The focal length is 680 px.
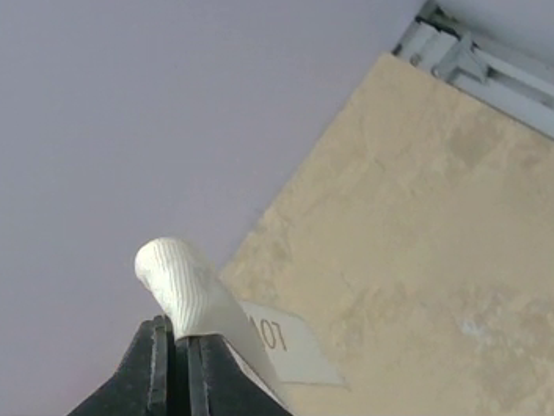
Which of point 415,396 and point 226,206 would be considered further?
point 226,206

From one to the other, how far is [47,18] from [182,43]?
0.12m

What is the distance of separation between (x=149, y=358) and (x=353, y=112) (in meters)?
0.61

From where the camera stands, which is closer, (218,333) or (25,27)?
(218,333)

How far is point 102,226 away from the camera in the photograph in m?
0.63

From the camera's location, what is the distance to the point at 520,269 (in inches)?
21.43

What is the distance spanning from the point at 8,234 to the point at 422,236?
0.36m

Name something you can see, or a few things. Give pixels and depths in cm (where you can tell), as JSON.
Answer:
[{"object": "ribbon", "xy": [176, 272], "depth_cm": 14.6}, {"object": "small printed tag", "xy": [291, 349]}]

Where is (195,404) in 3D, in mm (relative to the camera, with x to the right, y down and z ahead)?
(-11, 27, 93)

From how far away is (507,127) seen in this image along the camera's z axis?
0.59 meters

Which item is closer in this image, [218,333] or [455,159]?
[218,333]

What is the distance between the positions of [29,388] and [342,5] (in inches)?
19.61

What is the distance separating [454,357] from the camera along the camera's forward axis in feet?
1.81

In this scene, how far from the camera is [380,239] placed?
2.073 ft

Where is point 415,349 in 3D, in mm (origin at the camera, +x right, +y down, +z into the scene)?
(110, 115, 575)

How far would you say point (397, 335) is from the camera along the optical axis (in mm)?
588

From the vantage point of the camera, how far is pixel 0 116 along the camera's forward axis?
52.3 centimetres

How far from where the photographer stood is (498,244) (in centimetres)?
56.2
